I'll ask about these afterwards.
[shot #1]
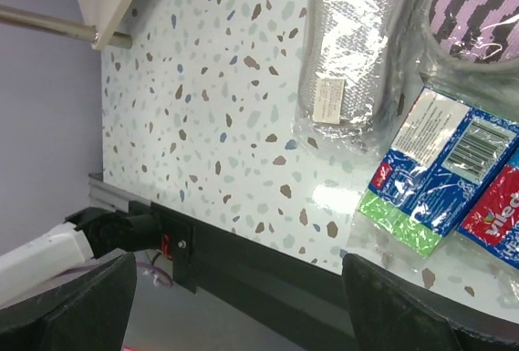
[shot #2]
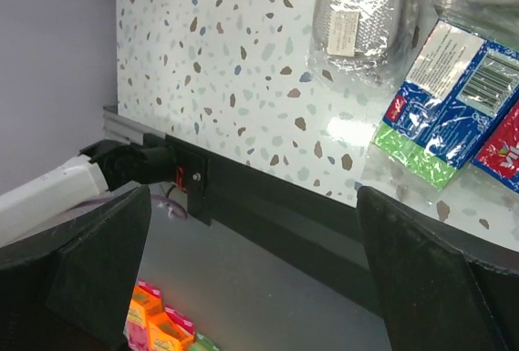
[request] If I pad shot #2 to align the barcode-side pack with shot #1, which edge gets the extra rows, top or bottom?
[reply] Top
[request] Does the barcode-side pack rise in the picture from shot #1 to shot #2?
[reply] Yes
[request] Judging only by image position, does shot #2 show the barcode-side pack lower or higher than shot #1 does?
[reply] Higher
